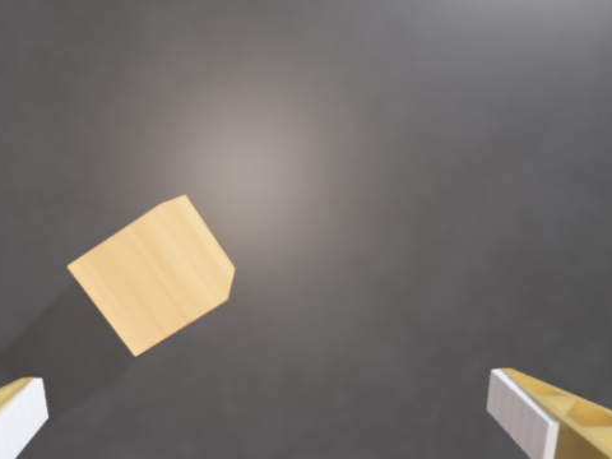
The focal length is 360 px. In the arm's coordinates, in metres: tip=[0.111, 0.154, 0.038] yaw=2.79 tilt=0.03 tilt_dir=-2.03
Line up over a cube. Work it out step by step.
Cube: at (156, 274)
Going straight down, the gripper lands at: (262, 298)
Error right in the picture ≈ -0.033 m
Error up in the picture ≈ 0.022 m
Picture right, in the arm's axes = (cos(yaw), sin(yaw)) = (cos(2.79), sin(2.79)) = (-0.939, 0.344)
Picture up, in the arm's axes = (-sin(yaw), cos(yaw)) = (-0.344, -0.939)
Move = error right × picture right + error up × picture up = -0.033 × (-0.939, 0.344) + 0.022 × (-0.344, -0.939) = (0.023, -0.032) m
Goal = tip + move = (0.111, 0.154) + (0.023, -0.032) = (0.134, 0.122) m
Length of the move = √(0.023² + (-0.032)²) = 0.039 m
Lined up before moving (within 0.02 m)? 0.039 ≥ 0.02, so no
